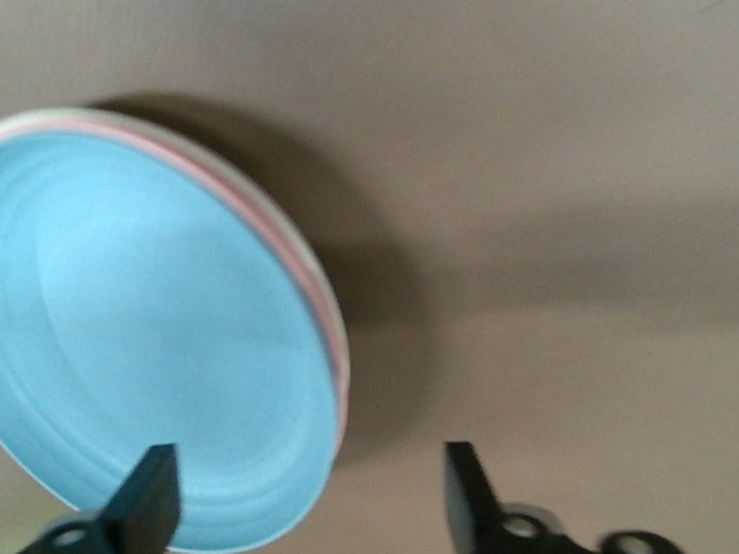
the light blue plate near (x=126, y=353) lateral position vs fingertips ... 0.092 m left
Image vertical correction to aim the gripper at the pink plate near (x=321, y=300) ... up
left/right shift for the beige plate near (x=12, y=130) ... 0.109 m left
remaining stroke from the fingertips to the beige plate near (x=12, y=130) ... 0.052 m
